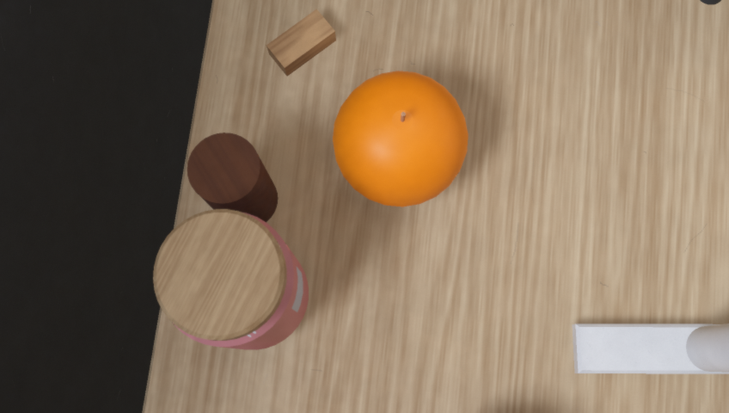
**How much more distant than the cylinder seen at (232, 175) is the block seen at (302, 42)? Use mm.**
87 mm

**Can you tell how far point (375, 126) is from the camera? Use mm.**
428 mm

**Is the camera closer to the jar seen at (229, 281) than to point (422, 176)? Answer yes or no.**
yes

**Is it point (347, 90) or point (425, 118) that's farther from the camera?**
point (347, 90)

**Depth of point (344, 308) from the viewer? Use mm.**
481 mm

**Which is farther away in this picture, point (249, 292) or point (77, 315)?**
point (77, 315)

**dist the jar seen at (229, 281) to the block seen at (302, 42)? Use mm.**
201 mm

